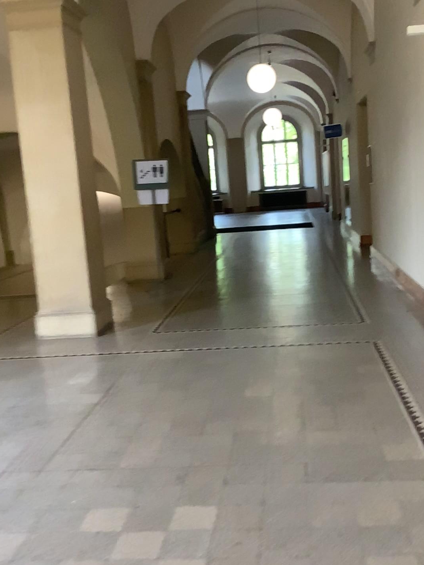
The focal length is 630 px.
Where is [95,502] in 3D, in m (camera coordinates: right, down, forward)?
(-0.55, 1.03, 3.05)

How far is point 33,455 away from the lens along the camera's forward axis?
143 inches

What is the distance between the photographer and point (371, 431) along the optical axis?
3.68 m

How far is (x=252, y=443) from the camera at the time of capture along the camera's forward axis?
3607mm

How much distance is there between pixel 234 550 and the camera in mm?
2600

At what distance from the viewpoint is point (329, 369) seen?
484 centimetres

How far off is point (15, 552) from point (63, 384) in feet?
7.15

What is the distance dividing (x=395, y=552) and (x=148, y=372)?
2803 mm

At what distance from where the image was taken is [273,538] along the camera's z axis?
266cm

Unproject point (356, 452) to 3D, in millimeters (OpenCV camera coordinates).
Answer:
(781, 915, 3428)

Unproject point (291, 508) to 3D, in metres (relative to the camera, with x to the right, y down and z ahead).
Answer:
(0.36, 1.02, 2.89)

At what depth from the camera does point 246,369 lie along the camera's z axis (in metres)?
4.95

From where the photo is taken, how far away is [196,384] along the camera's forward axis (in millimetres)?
4672

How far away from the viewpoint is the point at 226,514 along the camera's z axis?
287cm
